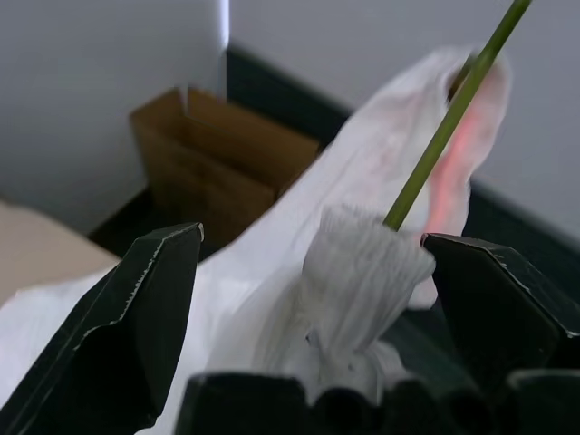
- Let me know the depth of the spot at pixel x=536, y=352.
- Around 62 mm
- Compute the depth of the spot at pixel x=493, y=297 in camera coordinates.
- Around 73 mm
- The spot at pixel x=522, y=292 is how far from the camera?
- Around 66 mm
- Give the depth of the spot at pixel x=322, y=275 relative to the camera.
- Around 91 mm
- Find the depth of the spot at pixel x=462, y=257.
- Around 84 mm
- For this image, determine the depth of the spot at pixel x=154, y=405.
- Around 68 mm
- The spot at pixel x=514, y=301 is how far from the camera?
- Around 67 mm
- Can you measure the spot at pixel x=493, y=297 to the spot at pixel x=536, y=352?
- Around 13 mm
